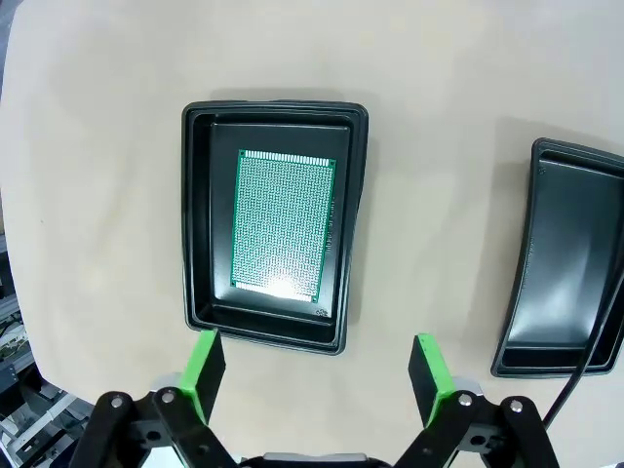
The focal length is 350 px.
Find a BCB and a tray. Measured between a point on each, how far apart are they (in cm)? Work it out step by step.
BCB: pixel (284, 233), depth ≈ 28.4 cm
Tray: pixel (193, 215), depth ≈ 27.0 cm
Offset in the image plane ≈ 7.4 cm
Depth offset = 28.4 − 27.0 = 1.4 cm
Distance = √(offset in the image plane² + depth offset²) = √(7.4² + 1.4²) = 7.5 cm
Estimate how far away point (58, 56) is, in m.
0.28
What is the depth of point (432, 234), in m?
0.26
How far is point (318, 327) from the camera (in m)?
0.29
